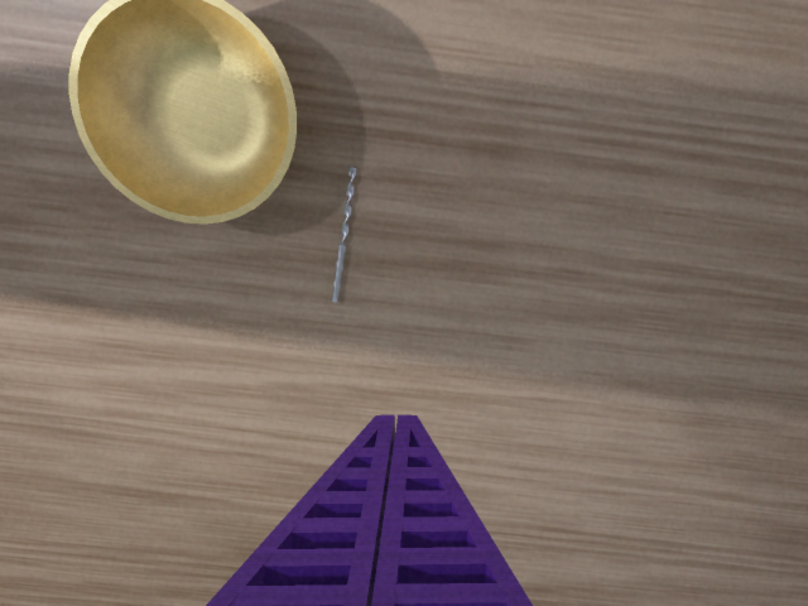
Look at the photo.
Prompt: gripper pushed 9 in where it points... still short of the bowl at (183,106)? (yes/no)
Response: no

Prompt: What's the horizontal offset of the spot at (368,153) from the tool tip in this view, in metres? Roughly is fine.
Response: Estimate: 0.02 m left.

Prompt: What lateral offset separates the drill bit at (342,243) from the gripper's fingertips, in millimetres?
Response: Close to 32 mm left.

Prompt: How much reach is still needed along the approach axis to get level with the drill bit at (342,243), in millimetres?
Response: The drill bit at (342,243): 121 mm.

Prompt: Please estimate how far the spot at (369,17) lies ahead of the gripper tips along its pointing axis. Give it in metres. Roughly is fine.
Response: 0.13 m in the pointing direction.

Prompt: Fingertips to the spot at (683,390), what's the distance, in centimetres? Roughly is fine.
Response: 18 cm away.

